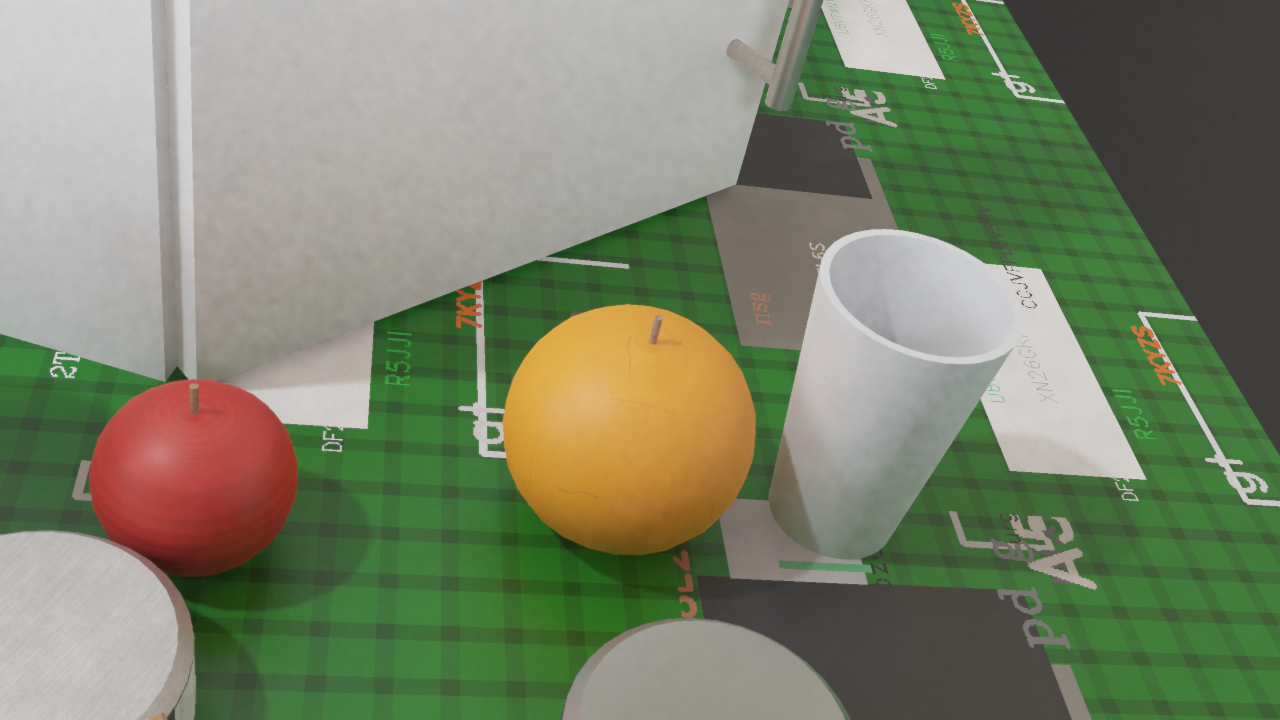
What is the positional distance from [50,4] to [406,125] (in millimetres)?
119

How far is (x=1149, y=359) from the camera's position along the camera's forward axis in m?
0.612

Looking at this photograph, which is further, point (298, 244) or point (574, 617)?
point (298, 244)

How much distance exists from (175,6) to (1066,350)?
1.289 ft

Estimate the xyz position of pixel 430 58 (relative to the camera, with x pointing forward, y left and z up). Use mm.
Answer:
(463, 70, 101)

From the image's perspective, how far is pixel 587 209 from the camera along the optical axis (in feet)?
1.895

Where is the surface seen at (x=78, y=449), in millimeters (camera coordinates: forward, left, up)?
(456, 184, -29)

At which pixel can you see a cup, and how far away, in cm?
[882,389], 42.5 cm

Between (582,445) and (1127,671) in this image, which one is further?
(1127,671)

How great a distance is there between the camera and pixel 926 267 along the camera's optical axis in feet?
1.527

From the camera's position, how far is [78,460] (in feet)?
1.486

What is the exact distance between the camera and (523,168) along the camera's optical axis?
1.747ft

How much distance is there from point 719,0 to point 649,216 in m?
0.104

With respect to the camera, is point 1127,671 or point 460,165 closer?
point 1127,671

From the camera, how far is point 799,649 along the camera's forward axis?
17.82 inches

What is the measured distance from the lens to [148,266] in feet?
1.490

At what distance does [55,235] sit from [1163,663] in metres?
0.400

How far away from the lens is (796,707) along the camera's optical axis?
0.392 meters
